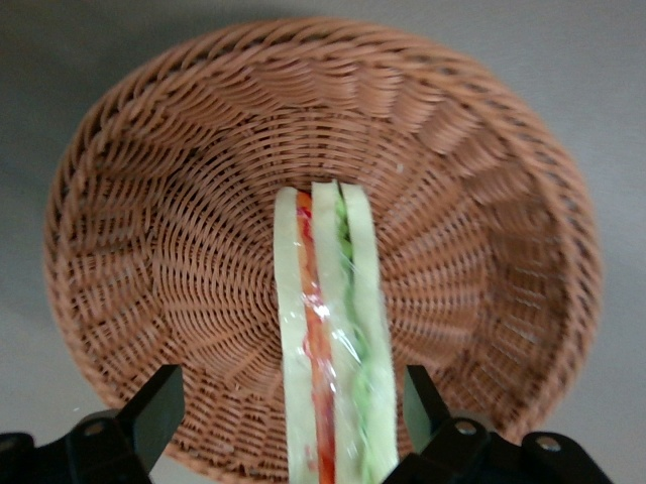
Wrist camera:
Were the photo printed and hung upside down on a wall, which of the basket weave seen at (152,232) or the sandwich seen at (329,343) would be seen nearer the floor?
The basket weave
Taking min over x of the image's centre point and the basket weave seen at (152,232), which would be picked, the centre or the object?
The object
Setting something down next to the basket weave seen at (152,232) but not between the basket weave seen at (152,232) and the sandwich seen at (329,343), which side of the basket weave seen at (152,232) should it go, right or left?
Left
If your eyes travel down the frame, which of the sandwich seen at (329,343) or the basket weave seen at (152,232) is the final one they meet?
The sandwich
